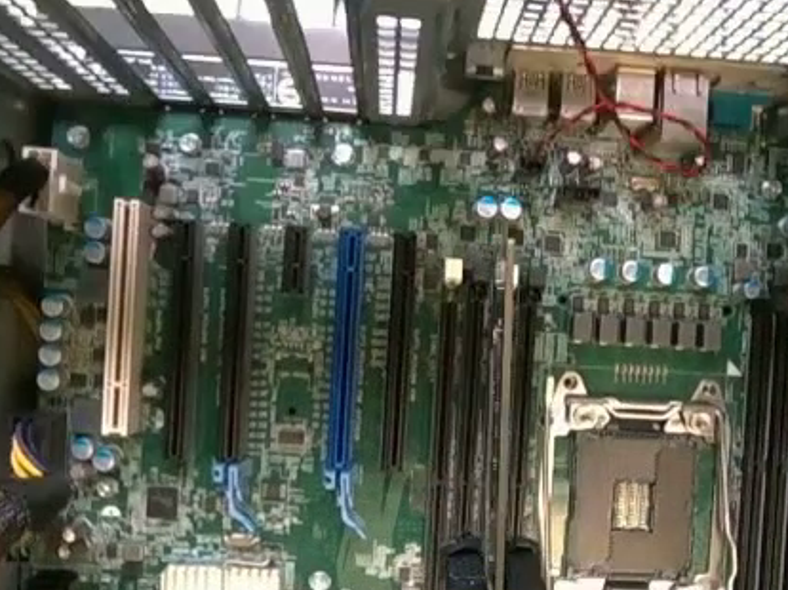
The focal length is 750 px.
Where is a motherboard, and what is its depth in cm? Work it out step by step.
Pixel: (307, 328)
Edges: (39, 415), (745, 394)
Size in the image = sqrt((745 - 39)^2 + (415 - 394)^2) = 706 px
Real size ≈ 27.0 cm
Distance from the camera = focal length * real size / size in the image = 750 * 27.0 / 706 = 28.7 cm
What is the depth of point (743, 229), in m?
0.300
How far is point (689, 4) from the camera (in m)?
0.219
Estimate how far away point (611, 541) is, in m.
0.296
